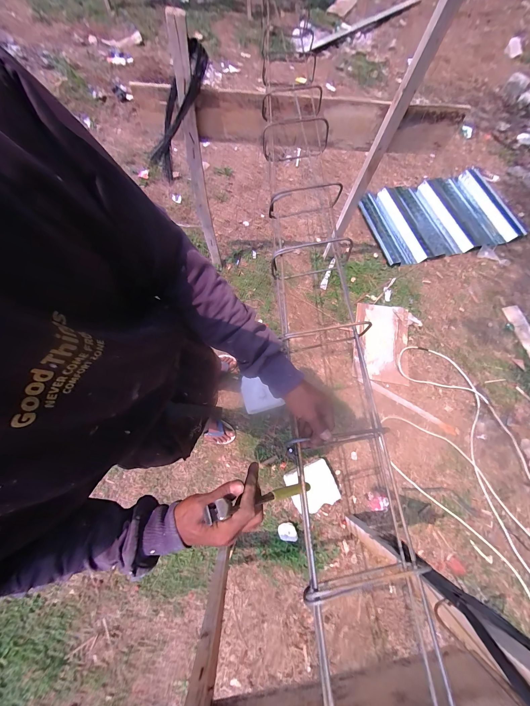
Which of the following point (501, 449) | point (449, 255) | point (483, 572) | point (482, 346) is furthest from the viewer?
point (449, 255)

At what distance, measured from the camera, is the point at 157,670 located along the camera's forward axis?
0.992m

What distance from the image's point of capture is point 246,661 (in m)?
1.018

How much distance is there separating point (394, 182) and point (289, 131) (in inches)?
55.38

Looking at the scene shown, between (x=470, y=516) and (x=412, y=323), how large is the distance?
0.999 meters

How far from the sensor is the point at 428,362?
4.904 feet

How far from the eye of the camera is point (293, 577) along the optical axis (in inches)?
43.30

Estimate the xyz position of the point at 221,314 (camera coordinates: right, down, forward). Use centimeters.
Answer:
(-6.5, -5.7, 38.9)

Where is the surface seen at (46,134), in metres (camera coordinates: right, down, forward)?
(-0.171, -0.171, 0.205)

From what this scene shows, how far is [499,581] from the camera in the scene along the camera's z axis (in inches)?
45.01

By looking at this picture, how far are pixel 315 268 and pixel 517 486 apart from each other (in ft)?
5.147

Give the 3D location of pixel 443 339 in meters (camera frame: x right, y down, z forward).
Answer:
(1.068, -0.084, 1.570)

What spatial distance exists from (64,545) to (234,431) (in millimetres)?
1035

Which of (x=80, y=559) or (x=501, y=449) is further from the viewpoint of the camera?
(x=501, y=449)

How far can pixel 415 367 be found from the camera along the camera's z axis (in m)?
1.479

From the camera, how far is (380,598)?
44.27 inches

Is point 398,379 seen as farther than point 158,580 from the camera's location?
Yes

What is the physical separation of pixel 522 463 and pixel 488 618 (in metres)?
1.184

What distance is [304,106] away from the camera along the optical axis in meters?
1.004

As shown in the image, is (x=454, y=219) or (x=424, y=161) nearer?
(x=454, y=219)

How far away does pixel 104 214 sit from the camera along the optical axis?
248mm

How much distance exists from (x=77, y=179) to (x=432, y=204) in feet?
8.107

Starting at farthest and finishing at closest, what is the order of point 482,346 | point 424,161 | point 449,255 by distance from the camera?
point 424,161 > point 449,255 > point 482,346
